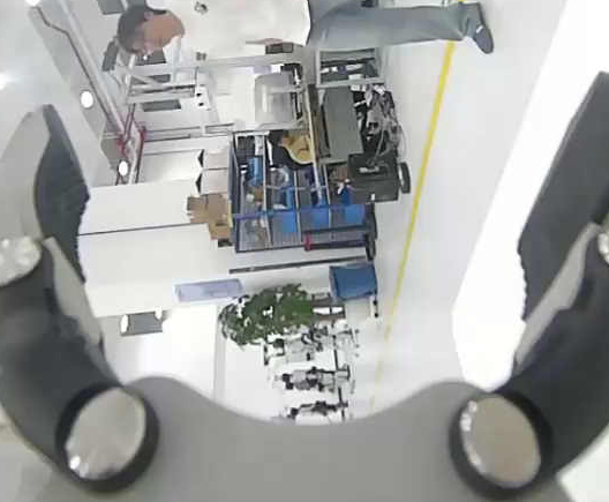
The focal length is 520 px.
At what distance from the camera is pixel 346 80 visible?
4.247m

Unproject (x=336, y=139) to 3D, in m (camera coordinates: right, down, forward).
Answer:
(0.274, -0.964, 4.344)

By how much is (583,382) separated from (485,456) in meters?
0.017

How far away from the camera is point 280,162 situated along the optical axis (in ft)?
17.408

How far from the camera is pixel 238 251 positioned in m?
5.809

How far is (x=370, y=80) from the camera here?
4.175 metres

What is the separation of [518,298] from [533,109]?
0.226m

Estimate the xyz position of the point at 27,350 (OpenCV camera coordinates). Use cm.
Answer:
(-3.7, 1.2, 7.8)

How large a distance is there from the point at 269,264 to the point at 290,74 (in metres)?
2.186

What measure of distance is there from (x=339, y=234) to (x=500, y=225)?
5187mm

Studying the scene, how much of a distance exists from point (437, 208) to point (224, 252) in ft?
9.910

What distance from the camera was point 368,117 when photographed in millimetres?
4272

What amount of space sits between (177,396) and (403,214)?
4420mm

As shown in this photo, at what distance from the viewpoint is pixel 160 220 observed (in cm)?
592.3

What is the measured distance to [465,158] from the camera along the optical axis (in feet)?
8.967

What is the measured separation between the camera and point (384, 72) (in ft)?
13.925

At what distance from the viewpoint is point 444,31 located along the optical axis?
7.071 ft

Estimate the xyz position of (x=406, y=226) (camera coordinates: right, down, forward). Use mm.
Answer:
(828, -236, 4322)
